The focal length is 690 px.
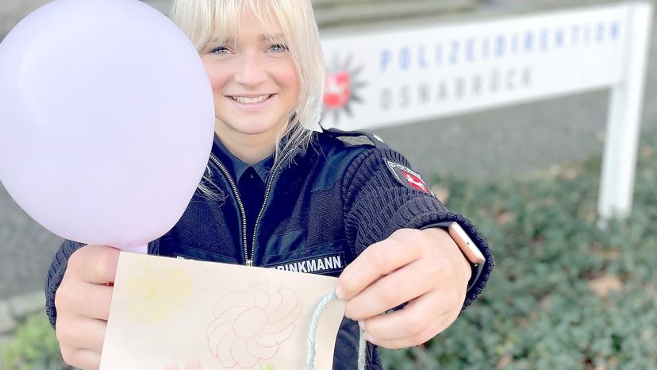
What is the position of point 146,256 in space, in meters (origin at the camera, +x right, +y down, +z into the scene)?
(-0.25, 0.10, 0.95)

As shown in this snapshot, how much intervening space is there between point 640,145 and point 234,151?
394 cm

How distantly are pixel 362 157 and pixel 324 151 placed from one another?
73 millimetres

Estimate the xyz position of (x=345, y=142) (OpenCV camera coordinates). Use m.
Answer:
(0.03, -0.08, 1.28)

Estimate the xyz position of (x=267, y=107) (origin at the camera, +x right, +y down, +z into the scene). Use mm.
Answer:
(-101, -129, 1158)

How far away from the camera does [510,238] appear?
3179mm

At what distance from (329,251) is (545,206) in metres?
2.50

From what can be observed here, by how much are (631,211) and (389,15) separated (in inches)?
191

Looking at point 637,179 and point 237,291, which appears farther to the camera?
point 637,179

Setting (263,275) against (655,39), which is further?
(655,39)

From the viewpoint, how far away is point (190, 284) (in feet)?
3.17

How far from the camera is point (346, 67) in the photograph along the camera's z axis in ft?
8.57

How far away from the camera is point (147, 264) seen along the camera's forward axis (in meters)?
0.95

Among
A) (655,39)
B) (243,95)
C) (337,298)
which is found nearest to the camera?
(337,298)

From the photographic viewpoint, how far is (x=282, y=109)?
119cm

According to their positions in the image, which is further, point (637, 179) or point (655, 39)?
point (655, 39)

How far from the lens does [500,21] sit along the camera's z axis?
2958 mm

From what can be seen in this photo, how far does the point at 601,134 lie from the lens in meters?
5.15

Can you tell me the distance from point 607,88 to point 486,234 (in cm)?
385

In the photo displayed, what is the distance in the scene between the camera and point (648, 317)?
2507 mm

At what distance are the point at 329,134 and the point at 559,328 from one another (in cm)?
159

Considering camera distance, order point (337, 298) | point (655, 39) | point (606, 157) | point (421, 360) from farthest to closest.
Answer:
point (655, 39) > point (606, 157) > point (421, 360) > point (337, 298)

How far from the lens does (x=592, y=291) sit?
9.14 ft
